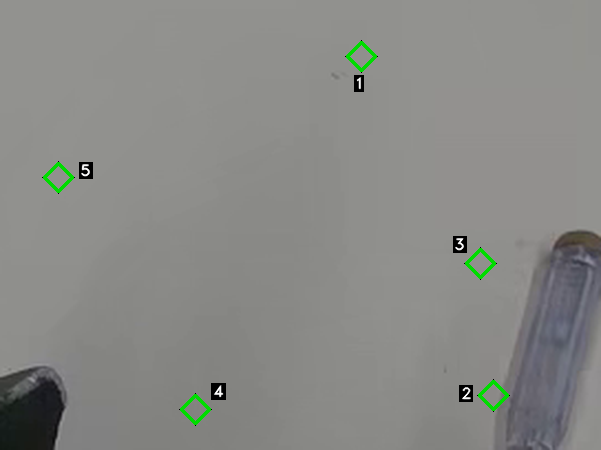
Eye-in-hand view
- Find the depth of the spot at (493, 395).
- Around 187 mm.
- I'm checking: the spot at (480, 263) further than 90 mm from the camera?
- Yes.
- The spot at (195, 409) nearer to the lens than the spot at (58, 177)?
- Yes.
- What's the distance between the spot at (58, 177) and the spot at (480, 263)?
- Around 105 mm.
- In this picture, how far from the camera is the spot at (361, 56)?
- Around 252 mm.
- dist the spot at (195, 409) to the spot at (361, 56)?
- Around 119 mm.
